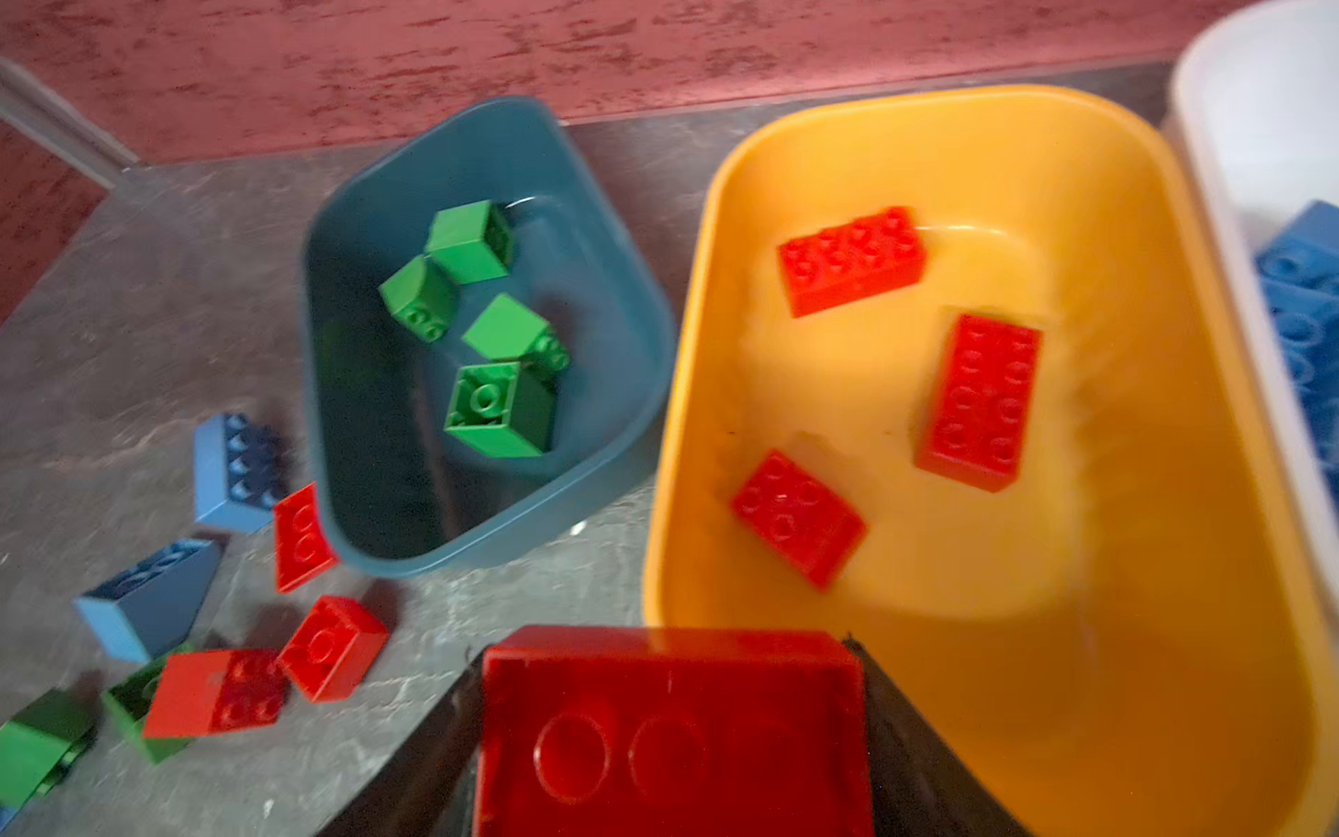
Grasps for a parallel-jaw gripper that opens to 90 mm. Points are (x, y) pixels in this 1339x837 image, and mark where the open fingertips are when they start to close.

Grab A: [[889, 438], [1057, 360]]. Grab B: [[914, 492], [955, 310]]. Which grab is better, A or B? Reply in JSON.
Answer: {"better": "B", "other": "blocked"}

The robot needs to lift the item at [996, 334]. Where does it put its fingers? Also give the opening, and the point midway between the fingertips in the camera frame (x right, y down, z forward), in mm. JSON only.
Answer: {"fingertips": [[959, 511], [987, 314]], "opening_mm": 88, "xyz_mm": [133, 0, 200]}

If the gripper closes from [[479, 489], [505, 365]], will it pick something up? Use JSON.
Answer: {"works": true}

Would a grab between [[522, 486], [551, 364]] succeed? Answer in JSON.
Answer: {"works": true}

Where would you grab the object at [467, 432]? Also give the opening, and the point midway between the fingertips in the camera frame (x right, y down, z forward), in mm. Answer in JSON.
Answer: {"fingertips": [[496, 488], [532, 364]], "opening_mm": 66, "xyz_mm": [-77, 8, 247]}

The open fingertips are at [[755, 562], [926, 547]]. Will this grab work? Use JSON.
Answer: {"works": false, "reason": "slips"}

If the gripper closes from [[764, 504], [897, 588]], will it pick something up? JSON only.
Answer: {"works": false, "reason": "finger_hits_object"}

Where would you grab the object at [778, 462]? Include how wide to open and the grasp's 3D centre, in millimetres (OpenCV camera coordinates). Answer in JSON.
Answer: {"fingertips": [[794, 612], [857, 480]], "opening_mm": 58, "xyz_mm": [68, 53, 194]}

